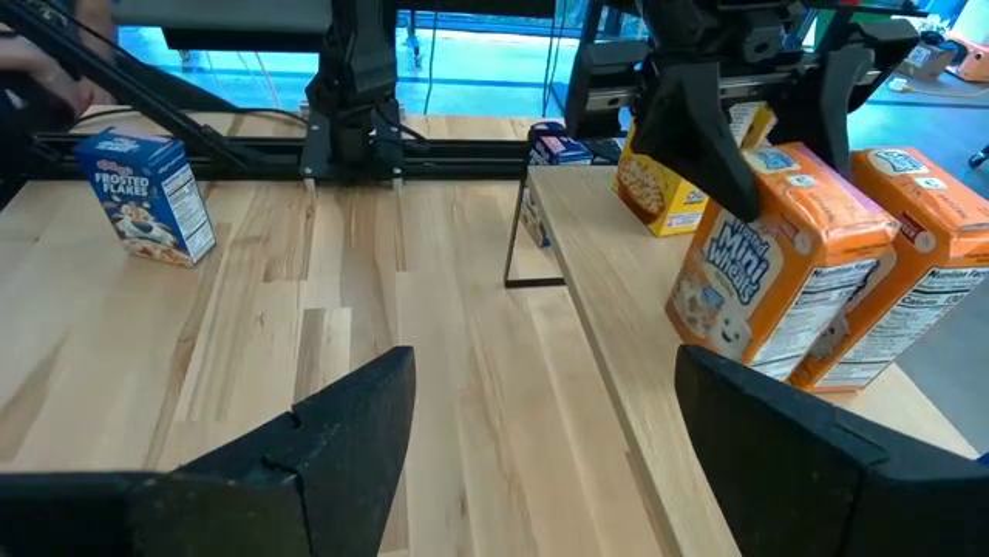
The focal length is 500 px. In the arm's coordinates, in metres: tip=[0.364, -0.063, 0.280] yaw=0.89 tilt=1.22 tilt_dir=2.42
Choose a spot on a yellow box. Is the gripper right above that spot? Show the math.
Yellow box: at (665, 200)
Spot straight below the gripper: below the picture
Error right in the picture ≈ 0.120 m
Error up in the picture ≈ 0.249 m
Picture right, in the arm's axes = (cos(yaw), sin(yaw)) = (cos(0.89), sin(0.89)) = (0.629, 0.777)
Picture up, in the arm's axes = (-sin(yaw), cos(yaw)) = (-0.777, 0.629)
Move = error right * picture right + error up * picture up = 0.120 * (0.629, 0.777) + 0.249 * (-0.777, 0.629) = (-0.118, 0.250) m
New position = tip + move = (0.364, -0.063) + (-0.118, 0.250) = (0.246, 0.187) m
Length of the move = sqrt((-0.118)^2 + 0.250^2) = 0.276 m
Lined up (within 0.02 m)? 0.276 >= 0.02, so no
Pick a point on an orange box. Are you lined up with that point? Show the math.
Orange box: at (924, 276)
Spot straight below the gripper: below the picture
Error right in the picture ≈ 0.185 m
Error up in the picture ≈ 0.101 m
Picture right, in the arm's axes = (cos(yaw), sin(yaw)) = (cos(0.89), sin(0.89)) = (0.629, 0.777)
Picture up, in the arm's axes = (-sin(yaw), cos(yaw)) = (-0.777, 0.629)
Move = error right * picture right + error up * picture up = 0.185 * (0.629, 0.777) + 0.101 * (-0.777, 0.629) = (0.038, 0.207) m
New position = tip + move = (0.364, -0.063) + (0.038, 0.207) = (0.402, 0.144) m
Length of the move = sqrt(0.038^2 + 0.207^2) = 0.210 m
Lined up (within 0.02 m)? 0.210 >= 0.02, so no
